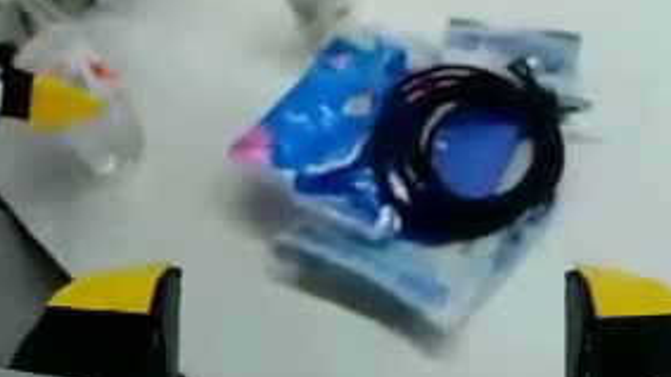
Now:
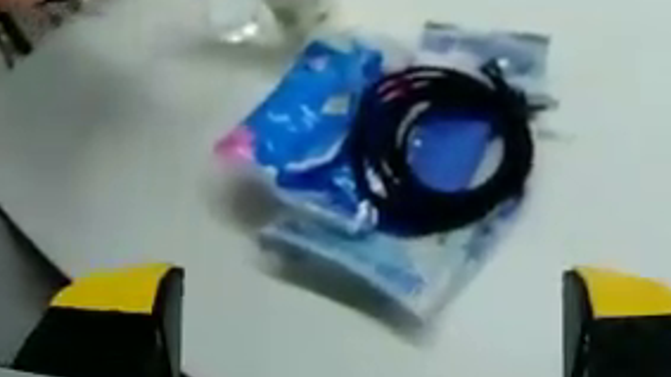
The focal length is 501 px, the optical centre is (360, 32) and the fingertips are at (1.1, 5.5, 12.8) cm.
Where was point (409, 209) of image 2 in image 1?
[433, 216]
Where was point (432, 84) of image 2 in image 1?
[459, 83]
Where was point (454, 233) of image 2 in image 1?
[480, 241]
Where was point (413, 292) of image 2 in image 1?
[437, 303]
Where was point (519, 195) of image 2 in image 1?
[549, 201]
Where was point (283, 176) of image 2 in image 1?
[301, 179]
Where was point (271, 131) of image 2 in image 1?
[288, 132]
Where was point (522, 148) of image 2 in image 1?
[553, 151]
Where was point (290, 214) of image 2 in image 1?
[308, 220]
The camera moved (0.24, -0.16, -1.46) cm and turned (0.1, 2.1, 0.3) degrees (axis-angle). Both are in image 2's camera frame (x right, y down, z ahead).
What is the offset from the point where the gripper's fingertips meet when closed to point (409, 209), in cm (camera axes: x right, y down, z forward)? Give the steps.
In image 1: (433, 216)
Lens distortion: small
Corrected for the turn = (433, 216) rotated by (-0.1, -2.1, -0.3) degrees = (415, 216)
Parallax in y = 216 − 209 = 7 px, too small to triangulate
Estimated depth ≈ 26.6 cm
Right of the camera ≈ 2.7 cm
Down from the camera ≈ 9.9 cm
Offset = (right, down, depth) − fingertips = (2.7, 9.9, 26.6) − (1.1, 5.5, 12.8) = (1.6, 4.4, 13.8) cm
Between the fingers? no
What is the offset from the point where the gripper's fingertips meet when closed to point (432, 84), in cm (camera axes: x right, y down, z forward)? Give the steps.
In image 1: (459, 83)
Lens distortion: small
Corrected for the turn = (459, 83) rotated by (-0.1, -2.1, -0.3) degrees = (440, 83)
Parallax in x = 440 − 432 = 8 px, too small to triangulate
Estimated depth ≈ 32.4 cm
Right of the camera = (x − centre x) × depth / focal length = (432 − 360) × 32.4 / 501 = 4.7 cm
Down from the camera = (y − centre y) × depth / focal length = (84 − 32) × 32.4 / 501 = 3.4 cm
Offset = (right, down, depth) − fingertips = (4.7, 3.4, 32.4) − (1.1, 5.5, 12.8) = (3.6, -2.1, 19.6) cm
Between the fingers? no
